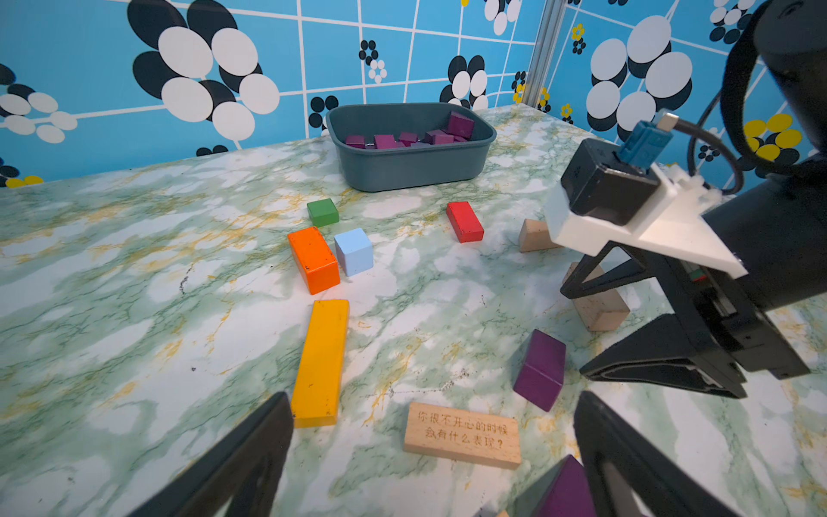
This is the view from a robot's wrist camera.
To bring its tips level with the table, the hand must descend 12.5 centimetres.
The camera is 22.5 centimetres above the table.
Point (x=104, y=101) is 7.6 centimetres above the table.
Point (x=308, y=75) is 8.9 centimetres above the table.
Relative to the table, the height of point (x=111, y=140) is 3.3 centimetres.
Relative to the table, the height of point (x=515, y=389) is 0.0 centimetres.
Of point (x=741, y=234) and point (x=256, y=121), point (x=741, y=234) is higher.
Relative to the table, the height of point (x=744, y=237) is 14.3 centimetres.
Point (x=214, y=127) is 3.2 centimetres above the table.
